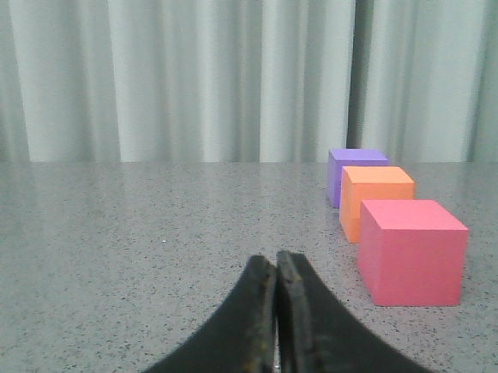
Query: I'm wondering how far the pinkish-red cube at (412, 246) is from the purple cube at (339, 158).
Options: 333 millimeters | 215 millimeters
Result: 215 millimeters
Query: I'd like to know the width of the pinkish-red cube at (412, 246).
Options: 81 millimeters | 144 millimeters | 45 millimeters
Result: 81 millimeters
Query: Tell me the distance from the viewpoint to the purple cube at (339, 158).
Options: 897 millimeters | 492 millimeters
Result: 492 millimeters
